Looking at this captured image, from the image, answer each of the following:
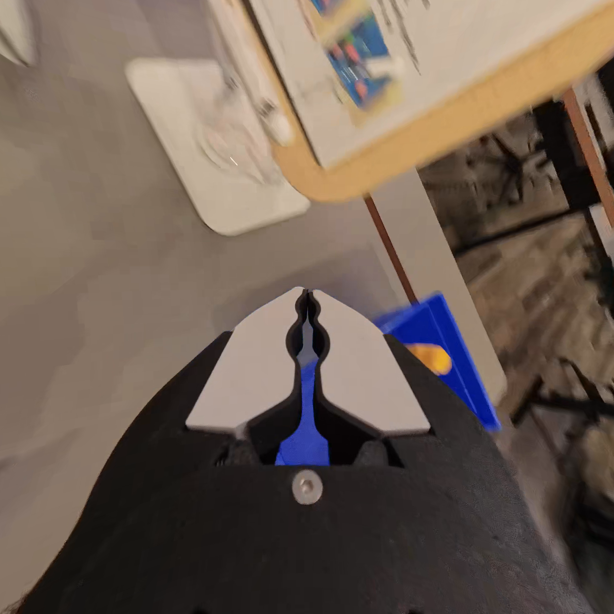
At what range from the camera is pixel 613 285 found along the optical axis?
3072 millimetres

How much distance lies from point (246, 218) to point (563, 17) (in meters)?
0.307

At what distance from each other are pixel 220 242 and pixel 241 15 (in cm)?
20.3

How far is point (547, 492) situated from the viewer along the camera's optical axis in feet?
6.411

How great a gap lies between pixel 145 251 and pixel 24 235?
9.9 cm

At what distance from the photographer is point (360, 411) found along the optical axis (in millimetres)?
69

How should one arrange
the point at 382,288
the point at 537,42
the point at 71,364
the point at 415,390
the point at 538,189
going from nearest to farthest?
the point at 415,390 → the point at 537,42 → the point at 71,364 → the point at 382,288 → the point at 538,189

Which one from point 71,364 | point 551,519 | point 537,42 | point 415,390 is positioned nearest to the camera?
point 415,390

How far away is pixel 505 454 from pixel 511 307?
111.7cm

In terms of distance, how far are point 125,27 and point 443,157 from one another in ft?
7.368

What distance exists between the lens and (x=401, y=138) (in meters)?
0.181

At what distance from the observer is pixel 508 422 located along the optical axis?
1.864 metres

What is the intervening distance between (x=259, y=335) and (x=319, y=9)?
23.2 cm

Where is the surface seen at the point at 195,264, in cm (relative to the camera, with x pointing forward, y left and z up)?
(31.3, 13.5, 5.1)

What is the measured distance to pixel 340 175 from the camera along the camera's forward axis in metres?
0.196

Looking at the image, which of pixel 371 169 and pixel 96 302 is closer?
pixel 371 169

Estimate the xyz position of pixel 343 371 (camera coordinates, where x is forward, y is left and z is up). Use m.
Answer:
(0.081, -0.011, -0.020)

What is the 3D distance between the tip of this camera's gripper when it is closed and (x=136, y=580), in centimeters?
12.0

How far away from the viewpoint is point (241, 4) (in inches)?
7.45

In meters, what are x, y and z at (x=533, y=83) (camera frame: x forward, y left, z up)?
(0.159, -0.140, 0.138)

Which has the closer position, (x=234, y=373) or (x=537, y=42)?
(x=234, y=373)

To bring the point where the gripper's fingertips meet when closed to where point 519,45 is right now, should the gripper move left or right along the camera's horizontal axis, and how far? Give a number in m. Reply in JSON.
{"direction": "right", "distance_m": 0.127}

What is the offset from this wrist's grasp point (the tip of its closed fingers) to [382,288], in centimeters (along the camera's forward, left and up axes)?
(29.9, -13.0, 2.5)

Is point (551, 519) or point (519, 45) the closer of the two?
point (519, 45)

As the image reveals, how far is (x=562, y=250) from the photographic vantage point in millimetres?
2784

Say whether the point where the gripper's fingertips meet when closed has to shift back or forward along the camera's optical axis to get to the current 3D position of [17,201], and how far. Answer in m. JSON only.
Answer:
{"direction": "forward", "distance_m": 0.103}

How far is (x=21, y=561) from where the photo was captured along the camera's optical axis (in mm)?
214
